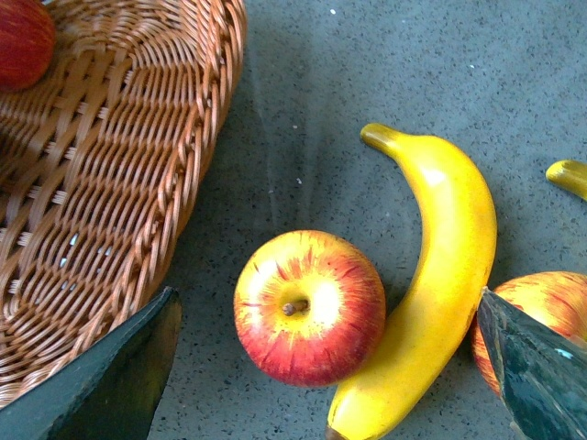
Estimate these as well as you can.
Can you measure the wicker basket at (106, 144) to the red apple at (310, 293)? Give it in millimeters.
Approximately 168 millimeters.
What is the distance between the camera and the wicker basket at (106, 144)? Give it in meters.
Looks like 0.233 meters.
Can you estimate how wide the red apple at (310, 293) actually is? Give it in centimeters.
6.7 centimeters
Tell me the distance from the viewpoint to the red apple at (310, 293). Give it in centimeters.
The depth is 16.0 centimeters.
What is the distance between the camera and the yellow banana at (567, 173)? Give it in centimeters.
22.5 centimeters from the camera.
